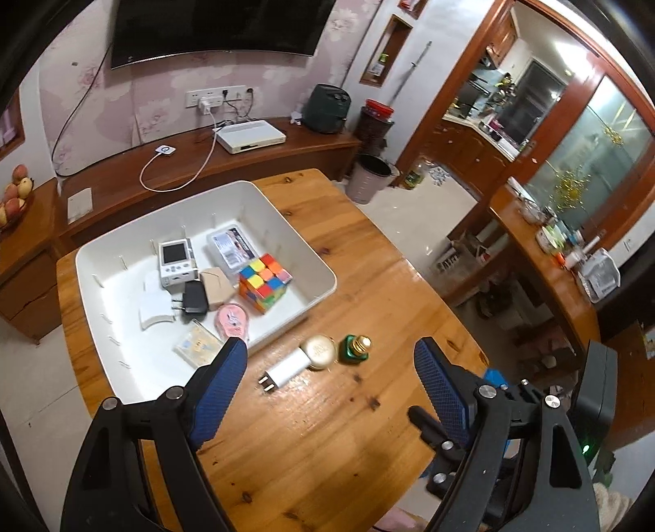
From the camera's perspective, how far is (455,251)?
1.395 meters

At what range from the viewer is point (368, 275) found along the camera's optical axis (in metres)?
0.472

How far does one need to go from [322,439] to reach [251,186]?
0.394 m

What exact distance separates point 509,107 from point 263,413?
389.5 cm

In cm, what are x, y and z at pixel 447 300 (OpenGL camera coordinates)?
(62.5, -14.0, -121.7)

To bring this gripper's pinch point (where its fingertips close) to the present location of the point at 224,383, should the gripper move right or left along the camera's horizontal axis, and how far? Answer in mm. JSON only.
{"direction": "left", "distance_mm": 41}

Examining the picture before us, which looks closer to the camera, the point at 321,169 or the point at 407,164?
the point at 321,169

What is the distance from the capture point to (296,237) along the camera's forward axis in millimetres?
356

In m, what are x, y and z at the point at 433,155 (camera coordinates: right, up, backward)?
(1.065, 1.207, -2.186)

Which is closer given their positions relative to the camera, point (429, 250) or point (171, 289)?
point (171, 289)

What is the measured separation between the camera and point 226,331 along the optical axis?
1.012 feet

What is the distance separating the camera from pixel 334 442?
0.288m

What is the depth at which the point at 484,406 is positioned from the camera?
0.063m

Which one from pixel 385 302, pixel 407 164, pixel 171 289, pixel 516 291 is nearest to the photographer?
pixel 171 289

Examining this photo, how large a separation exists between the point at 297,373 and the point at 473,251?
63.18 inches

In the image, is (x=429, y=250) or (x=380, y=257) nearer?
(x=380, y=257)

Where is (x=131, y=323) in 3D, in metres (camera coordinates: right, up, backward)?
(-0.279, -0.070, -0.272)

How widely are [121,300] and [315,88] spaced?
148.7cm

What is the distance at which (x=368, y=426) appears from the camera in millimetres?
315

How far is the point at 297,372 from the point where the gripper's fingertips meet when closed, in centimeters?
18.3

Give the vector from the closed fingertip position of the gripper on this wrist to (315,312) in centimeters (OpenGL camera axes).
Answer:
(-2.0, -2.5, -26.2)

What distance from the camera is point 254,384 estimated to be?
0.300 meters

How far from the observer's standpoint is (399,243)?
159.0 centimetres

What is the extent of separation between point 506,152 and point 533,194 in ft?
4.882

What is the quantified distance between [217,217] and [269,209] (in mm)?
103

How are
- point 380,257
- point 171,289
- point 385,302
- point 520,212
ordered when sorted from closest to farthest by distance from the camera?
point 171,289 < point 385,302 < point 380,257 < point 520,212

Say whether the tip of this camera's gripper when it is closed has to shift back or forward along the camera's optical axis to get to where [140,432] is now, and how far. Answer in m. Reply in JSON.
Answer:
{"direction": "back", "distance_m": 0.075}
